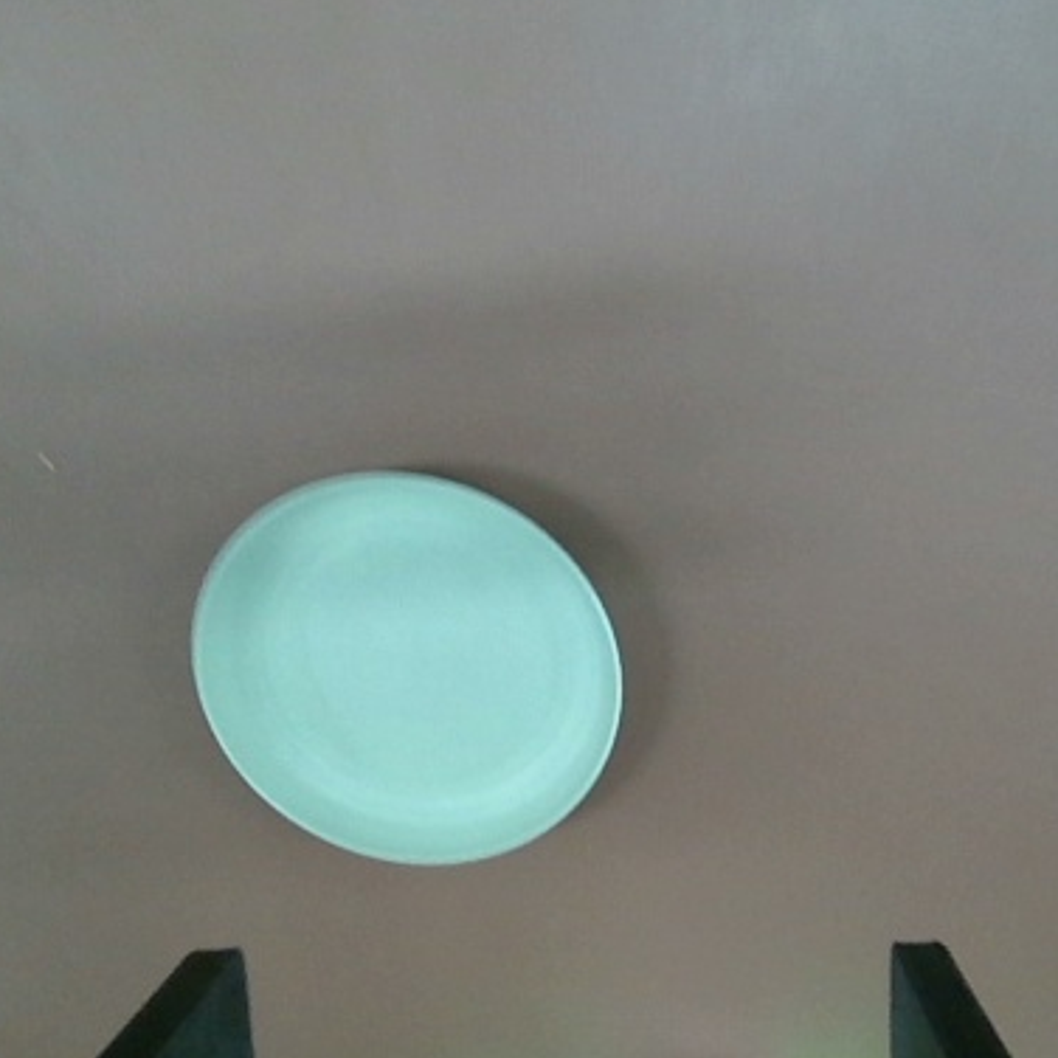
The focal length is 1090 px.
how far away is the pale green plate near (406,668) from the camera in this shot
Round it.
58 centimeters from the camera.
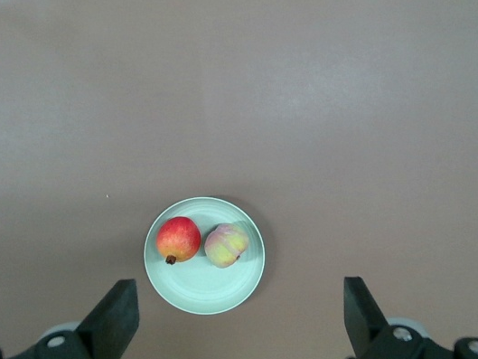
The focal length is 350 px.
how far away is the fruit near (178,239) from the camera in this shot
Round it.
60 centimeters from the camera.
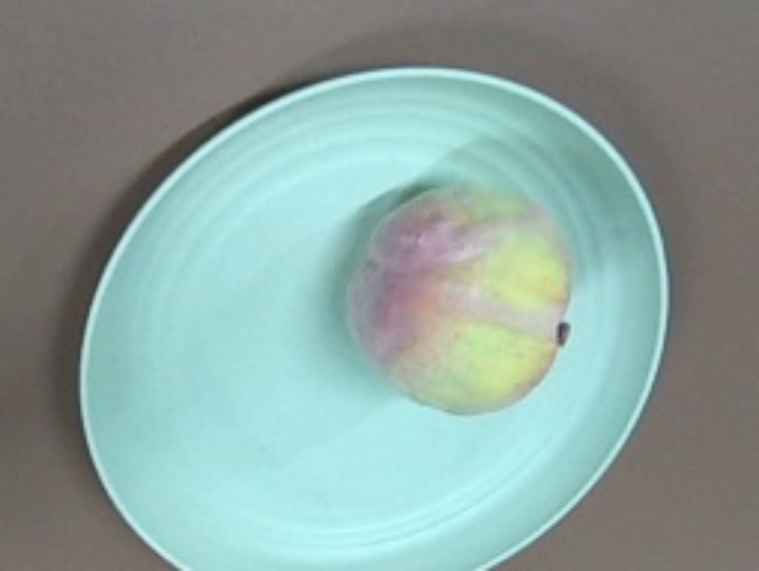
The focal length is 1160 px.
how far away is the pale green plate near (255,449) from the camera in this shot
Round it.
45 centimeters from the camera.
